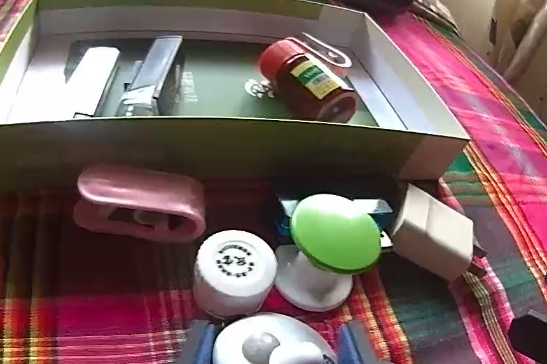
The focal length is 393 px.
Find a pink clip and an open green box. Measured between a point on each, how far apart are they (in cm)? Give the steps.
Pink clip: at (141, 202), depth ≈ 12.7 cm
Open green box: at (211, 155), depth ≈ 15.4 cm
Gap in the image plane ≈ 2.9 cm
Depth gap = 15.4 - 12.7 = 2.7 cm
Distance = √(gap in the image plane² + depth gap²) = √(2.9² + 2.7²) = 4.0 cm
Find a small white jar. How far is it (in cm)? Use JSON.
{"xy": [234, 271], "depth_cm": 12.6}
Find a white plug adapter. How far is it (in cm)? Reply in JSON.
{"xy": [434, 237], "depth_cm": 16.0}
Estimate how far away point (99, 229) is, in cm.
13.4
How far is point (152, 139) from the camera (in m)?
0.139
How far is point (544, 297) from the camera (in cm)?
18.9
